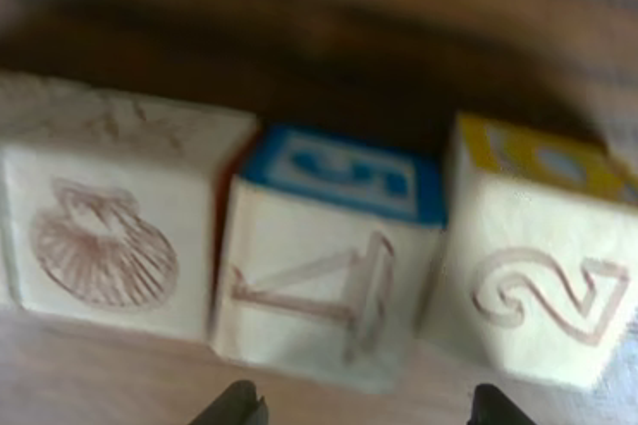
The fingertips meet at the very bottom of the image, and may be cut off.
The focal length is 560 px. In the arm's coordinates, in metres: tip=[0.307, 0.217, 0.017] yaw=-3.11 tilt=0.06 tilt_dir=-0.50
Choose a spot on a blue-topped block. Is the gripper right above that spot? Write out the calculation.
Blue-topped block: pixel (324, 286)
Where the gripper would land: (368, 321)
Error right in the image ≈ -0.005 m
Error up in the image ≈ 0.027 m
Image right, in the arm's axes = (cos(yaw), sin(yaw)) = (cos(-3.11), sin(-3.11)) = (-1.000, -0.032)
Image up, in the arm's axes = (-sin(yaw), cos(yaw)) = (0.032, -1.000)
Move = error right * image right + error up * image up = -0.005 * (-1.000, -0.032) + 0.027 * (0.032, -1.000) = (0.006, -0.027) m
Target = tip + move = (0.307, 0.217) + (0.006, -0.027) = (0.313, 0.190) m
Distance to move = sqrt(0.006^2 + (-0.027)^2) = 0.028 m
Lined up (within 0.02 m)? 0.028 >= 0.02, so no
